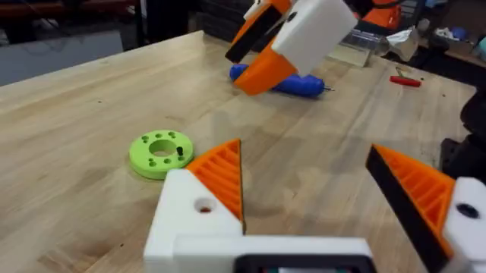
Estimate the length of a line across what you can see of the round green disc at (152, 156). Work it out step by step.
Actual size ≈ 8.8 cm
Edge pixels: (133, 168), (186, 137)
Size in pixels = sqrt((186 - 133)^2 + (168 - 137)^2) = 61 px
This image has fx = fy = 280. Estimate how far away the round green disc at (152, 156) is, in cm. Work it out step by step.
Distance = focal length * actual size / size in pixels = 280 * 8.8 / 61 = 40.4 cm
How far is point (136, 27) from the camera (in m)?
2.78
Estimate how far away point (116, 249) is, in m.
0.29
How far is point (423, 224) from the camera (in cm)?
12.0
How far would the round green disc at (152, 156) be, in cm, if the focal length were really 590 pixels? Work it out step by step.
Distance = focal length * actual size / size in pixels = 590 * 8.8 / 61 = 85.1 cm
